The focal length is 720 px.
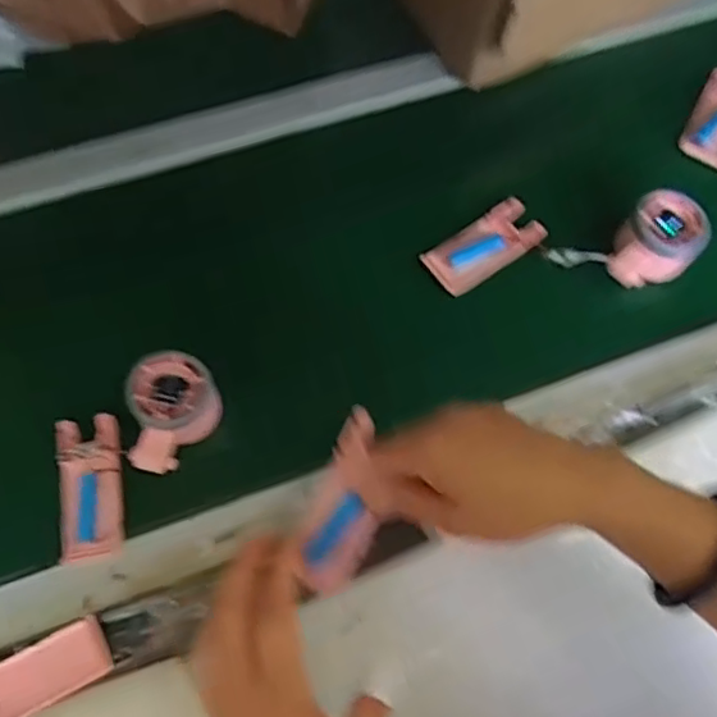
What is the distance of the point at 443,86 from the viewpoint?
67.4cm

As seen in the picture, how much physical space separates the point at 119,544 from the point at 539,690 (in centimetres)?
31.6

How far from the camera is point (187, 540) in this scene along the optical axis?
52.9cm

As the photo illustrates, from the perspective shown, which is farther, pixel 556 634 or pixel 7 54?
pixel 7 54

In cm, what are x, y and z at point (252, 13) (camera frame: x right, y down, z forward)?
(-9.4, -30.8, 64.5)

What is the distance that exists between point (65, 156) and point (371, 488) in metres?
0.498

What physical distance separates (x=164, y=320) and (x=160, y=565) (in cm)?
33.4

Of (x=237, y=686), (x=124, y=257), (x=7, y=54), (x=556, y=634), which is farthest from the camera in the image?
(x=124, y=257)

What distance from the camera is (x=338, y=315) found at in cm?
76.8

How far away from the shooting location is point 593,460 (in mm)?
358

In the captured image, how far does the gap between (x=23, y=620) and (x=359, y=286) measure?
0.430 m

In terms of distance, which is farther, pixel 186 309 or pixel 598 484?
pixel 186 309

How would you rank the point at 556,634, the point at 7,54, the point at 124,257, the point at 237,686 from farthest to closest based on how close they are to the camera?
the point at 124,257 → the point at 7,54 → the point at 556,634 → the point at 237,686

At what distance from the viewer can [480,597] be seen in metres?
0.525

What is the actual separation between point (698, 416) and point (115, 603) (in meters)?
0.455

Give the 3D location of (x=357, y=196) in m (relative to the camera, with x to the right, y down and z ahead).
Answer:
(-0.001, -0.163, 0.727)

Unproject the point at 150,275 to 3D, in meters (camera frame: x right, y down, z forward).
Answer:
(-0.223, -0.089, 0.775)

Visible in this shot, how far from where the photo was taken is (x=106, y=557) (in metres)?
0.515

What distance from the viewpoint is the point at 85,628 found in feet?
1.594

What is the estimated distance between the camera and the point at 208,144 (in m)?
0.723

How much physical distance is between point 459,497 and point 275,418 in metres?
0.461

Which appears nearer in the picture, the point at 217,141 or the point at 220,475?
the point at 217,141

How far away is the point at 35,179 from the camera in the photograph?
2.212 feet
